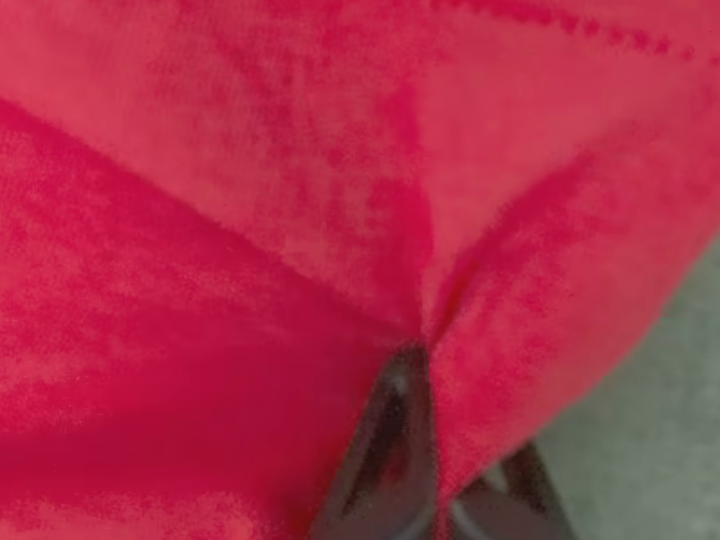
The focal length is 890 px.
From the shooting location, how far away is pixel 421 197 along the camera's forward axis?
0.098 meters

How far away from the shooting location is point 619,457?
0.322 ft

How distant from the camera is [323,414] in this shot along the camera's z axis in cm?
10.3

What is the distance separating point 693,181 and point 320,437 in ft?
0.166

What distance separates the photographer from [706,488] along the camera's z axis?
0.322 feet

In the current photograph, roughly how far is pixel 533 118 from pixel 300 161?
26mm

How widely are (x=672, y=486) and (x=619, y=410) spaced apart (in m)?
0.011

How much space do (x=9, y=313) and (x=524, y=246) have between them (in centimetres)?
6.0

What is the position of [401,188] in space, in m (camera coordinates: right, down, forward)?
(0.005, -0.009, 0.099)

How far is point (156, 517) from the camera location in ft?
0.341

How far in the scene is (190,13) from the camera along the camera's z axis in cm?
10.0

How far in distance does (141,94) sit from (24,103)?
0.014 metres

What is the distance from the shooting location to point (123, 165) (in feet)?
0.336

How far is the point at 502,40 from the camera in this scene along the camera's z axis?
0.096m

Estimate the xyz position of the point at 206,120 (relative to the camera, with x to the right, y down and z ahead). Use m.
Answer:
(-0.017, -0.017, 0.100)

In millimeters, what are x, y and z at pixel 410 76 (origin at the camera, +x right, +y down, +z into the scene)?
(6, -21, 99)

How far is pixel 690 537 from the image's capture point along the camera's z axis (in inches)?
3.90

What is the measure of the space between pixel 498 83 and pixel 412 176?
14 millimetres
